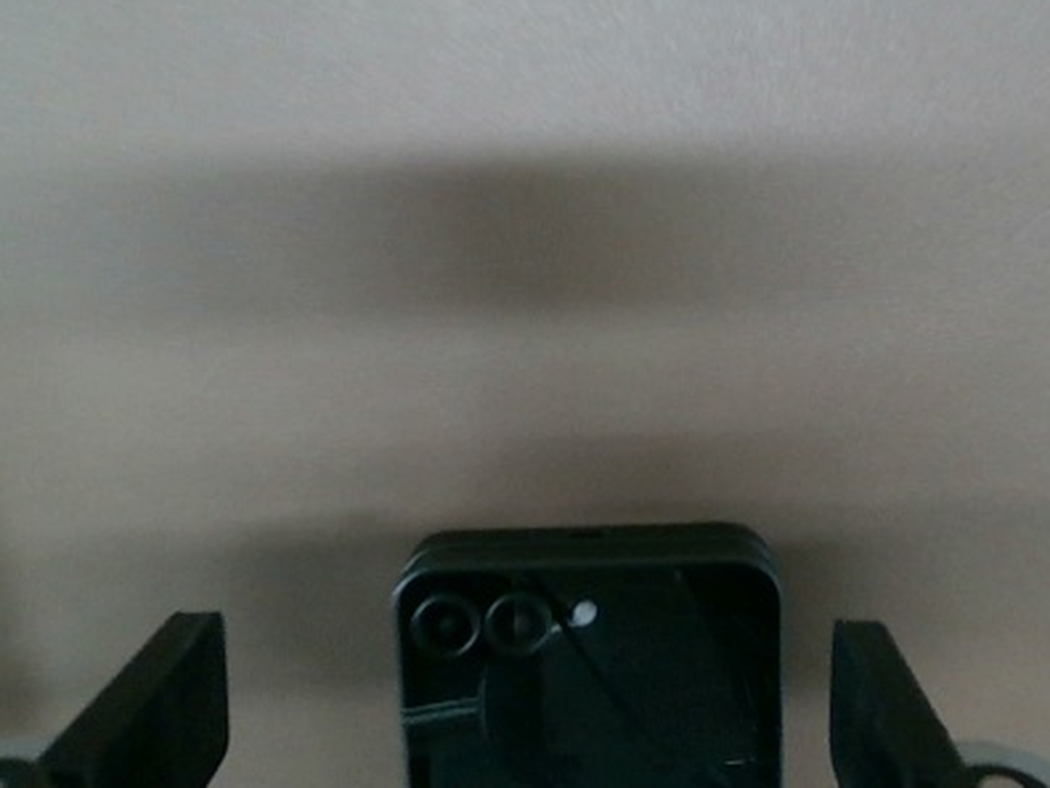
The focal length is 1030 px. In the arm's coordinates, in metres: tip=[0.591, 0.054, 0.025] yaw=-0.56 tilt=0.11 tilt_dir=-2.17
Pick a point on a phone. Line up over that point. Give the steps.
Phone: pixel (592, 680)
Where the gripper would land: (539, 581)
Gap right in the image ≈ 0.009 m
Gap up in the image ≈ -0.019 m
Image right, in the arm's axes = (cos(yaw), sin(yaw)) = (cos(-0.56), sin(-0.56)) = (0.847, -0.531)
Image up, in the arm's axes = (-sin(yaw), cos(yaw)) = (0.531, 0.847)
Move = gap right × image right + gap up × image up = 0.009 × (0.847, -0.531) + (-0.019) × (0.531, 0.847) = (-0.002, -0.021) m
Goal = tip + move = (0.591, 0.054) + (-0.002, -0.021) = (0.589, 0.033) m
Length of the move = √((-0.002)² + (-0.021)²) = 0.021 m
Lined up before moving (within 0.02 m)? 0.021 ≥ 0.02, so no
